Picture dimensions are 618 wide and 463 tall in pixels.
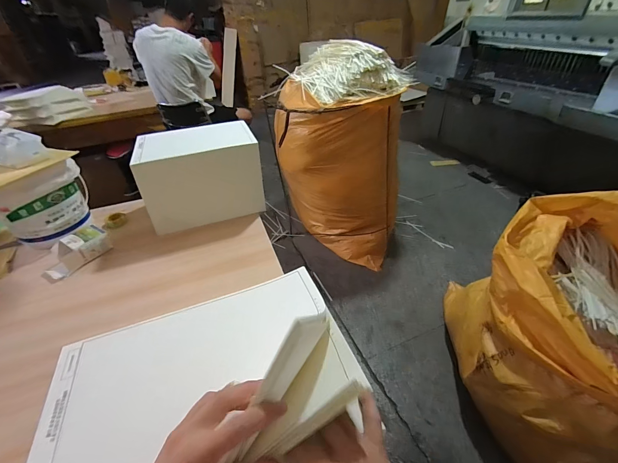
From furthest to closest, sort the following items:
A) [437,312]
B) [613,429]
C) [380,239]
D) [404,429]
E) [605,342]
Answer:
[380,239] → [437,312] → [404,429] → [605,342] → [613,429]

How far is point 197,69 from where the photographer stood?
1883 mm

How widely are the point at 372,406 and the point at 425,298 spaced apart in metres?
1.44

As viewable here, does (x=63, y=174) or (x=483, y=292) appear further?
(x=483, y=292)

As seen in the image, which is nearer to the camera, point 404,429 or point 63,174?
point 63,174

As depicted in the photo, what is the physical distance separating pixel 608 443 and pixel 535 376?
0.20m

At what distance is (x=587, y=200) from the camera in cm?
107.1

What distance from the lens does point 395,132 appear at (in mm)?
1560

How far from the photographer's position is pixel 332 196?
175.9 cm

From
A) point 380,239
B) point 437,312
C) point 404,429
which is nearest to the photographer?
point 404,429

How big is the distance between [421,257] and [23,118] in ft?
8.46

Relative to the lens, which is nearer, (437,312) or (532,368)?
(532,368)

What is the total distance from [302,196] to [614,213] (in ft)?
4.51

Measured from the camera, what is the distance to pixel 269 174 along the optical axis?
8.504ft

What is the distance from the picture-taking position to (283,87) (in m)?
1.73

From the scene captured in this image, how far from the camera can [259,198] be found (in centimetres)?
100.9

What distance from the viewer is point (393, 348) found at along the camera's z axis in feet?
4.66

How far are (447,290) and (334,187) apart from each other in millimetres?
872

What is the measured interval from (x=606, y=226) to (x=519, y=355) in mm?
672

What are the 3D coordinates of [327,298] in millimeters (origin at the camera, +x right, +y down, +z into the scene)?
(105, 377, 1657)

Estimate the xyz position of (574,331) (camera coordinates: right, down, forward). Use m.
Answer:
(0.750, 0.282, 0.836)

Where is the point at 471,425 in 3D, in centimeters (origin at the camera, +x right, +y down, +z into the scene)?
(64.5, 77.1, 117.3)

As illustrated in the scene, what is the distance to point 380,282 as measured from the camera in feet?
5.87
